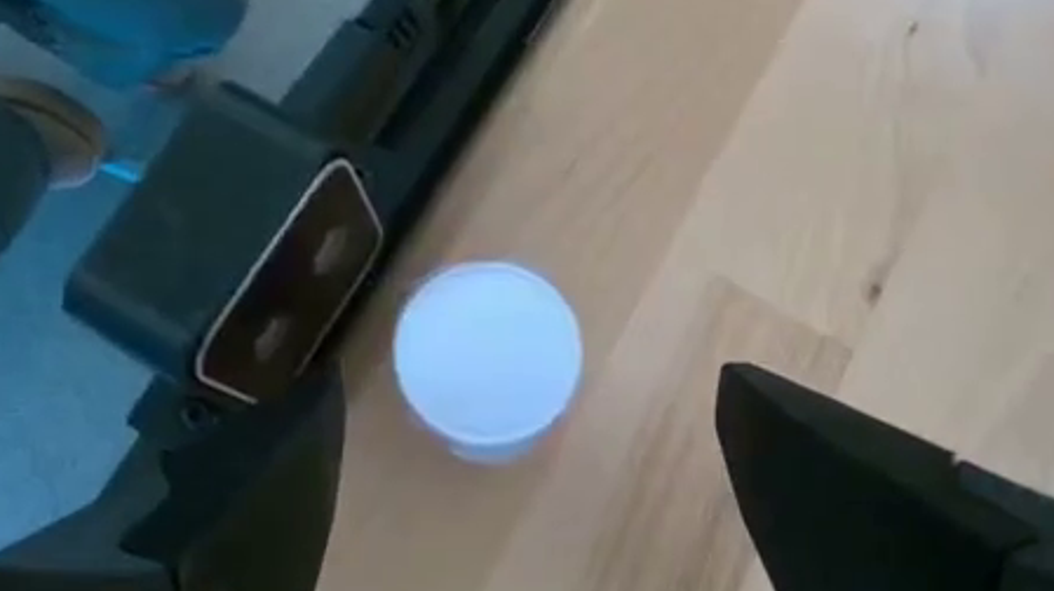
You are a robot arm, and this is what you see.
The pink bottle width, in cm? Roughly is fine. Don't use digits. three centimetres
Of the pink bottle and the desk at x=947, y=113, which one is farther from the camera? the desk
